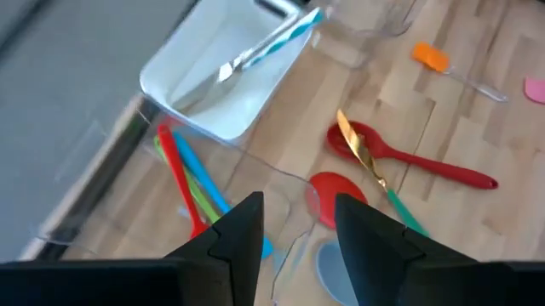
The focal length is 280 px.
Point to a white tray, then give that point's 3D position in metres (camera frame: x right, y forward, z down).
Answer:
(223, 81), at (-0.071, 0.384, -0.104)

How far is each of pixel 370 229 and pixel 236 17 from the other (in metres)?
0.411

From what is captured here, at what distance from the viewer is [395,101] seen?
42.9cm

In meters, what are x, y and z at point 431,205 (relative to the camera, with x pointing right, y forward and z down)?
(0.230, 0.402, 0.073)

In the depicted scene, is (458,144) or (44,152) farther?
(458,144)

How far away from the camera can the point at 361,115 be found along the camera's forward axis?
42.0cm

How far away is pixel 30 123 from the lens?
0.380 m

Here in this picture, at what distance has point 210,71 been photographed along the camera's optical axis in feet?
1.331

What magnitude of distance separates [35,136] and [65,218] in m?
0.130

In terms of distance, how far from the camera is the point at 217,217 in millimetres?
363

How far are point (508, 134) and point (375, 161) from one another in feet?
0.764

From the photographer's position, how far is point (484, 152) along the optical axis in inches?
16.76

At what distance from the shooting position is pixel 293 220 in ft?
1.252

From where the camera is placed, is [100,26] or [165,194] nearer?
[165,194]

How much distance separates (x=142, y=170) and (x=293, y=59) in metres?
0.253

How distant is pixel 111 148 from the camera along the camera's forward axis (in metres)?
0.363

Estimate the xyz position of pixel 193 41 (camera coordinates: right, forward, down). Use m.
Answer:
(-0.110, 0.374, -0.156)

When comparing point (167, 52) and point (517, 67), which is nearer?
point (167, 52)
